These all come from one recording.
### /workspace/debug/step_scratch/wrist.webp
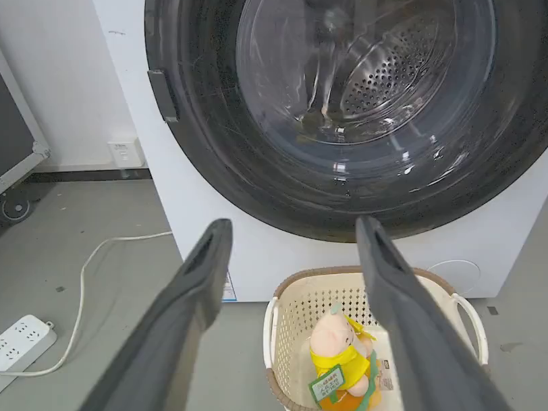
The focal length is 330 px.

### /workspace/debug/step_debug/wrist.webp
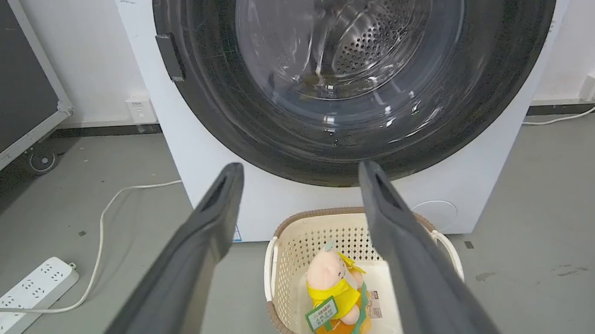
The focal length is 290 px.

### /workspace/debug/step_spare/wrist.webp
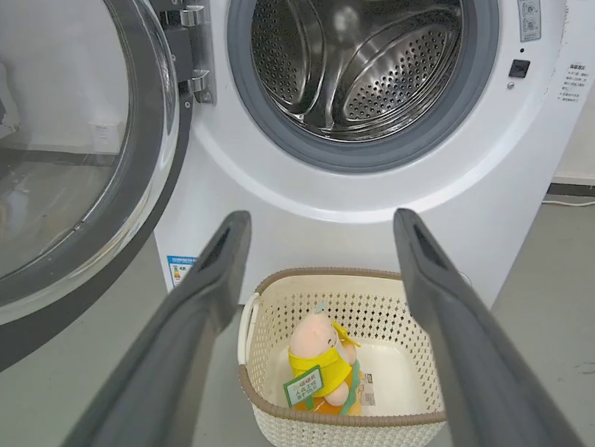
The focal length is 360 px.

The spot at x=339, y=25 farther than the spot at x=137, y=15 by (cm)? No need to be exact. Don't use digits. forty-eight centimetres
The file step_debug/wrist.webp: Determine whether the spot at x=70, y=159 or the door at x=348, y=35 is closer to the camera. the door at x=348, y=35
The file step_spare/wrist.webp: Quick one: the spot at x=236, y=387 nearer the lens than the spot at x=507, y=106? no
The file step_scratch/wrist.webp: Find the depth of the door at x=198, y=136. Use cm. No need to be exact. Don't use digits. forty-three centimetres
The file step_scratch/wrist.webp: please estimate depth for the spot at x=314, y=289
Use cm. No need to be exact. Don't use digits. fifty-eight centimetres
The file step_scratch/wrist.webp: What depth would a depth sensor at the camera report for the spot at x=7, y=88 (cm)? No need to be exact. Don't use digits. ninety-seven centimetres
